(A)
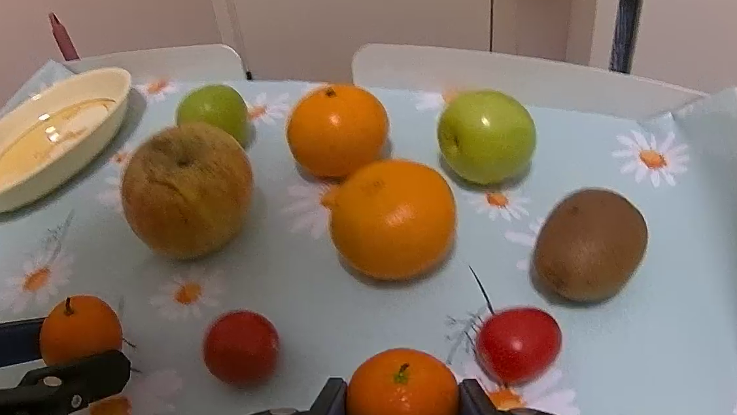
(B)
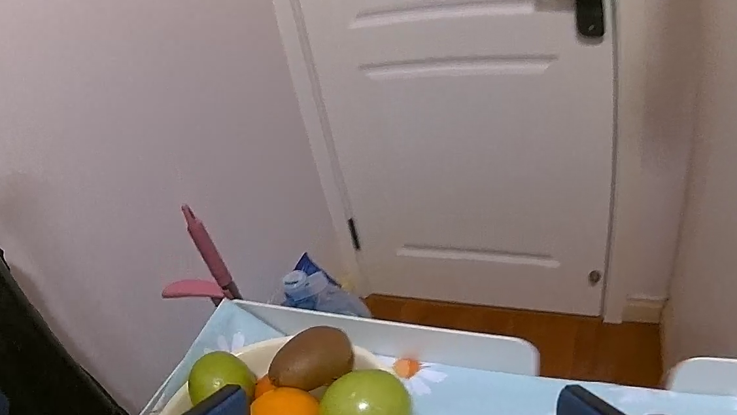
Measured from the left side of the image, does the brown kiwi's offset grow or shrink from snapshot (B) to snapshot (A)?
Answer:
Grow
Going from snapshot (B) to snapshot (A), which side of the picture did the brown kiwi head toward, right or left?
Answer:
Right
